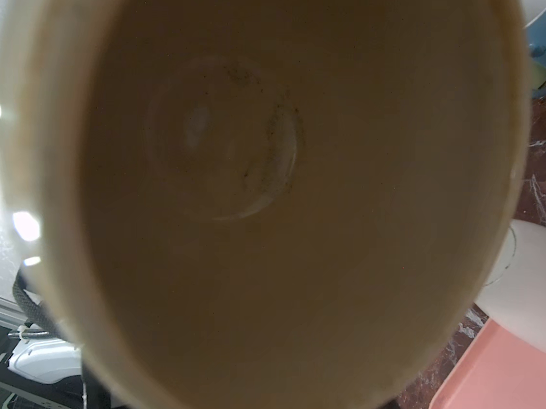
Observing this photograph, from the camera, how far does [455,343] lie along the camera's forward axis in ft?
1.07

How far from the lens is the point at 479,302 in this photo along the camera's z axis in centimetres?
20.6

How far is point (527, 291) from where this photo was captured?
0.20m

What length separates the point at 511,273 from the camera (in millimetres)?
197

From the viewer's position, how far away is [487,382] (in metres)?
0.27

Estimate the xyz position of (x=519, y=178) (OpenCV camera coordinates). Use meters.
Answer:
(0.048, -0.005, 0.058)

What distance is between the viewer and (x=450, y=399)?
11.86 inches

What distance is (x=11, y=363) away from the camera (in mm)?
372

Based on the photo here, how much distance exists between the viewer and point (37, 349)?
356 mm

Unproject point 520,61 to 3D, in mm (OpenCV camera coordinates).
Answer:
(44, -24, 54)

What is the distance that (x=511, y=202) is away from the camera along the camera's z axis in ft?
0.19

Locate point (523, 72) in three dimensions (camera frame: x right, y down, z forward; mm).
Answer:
(45, -22, 54)
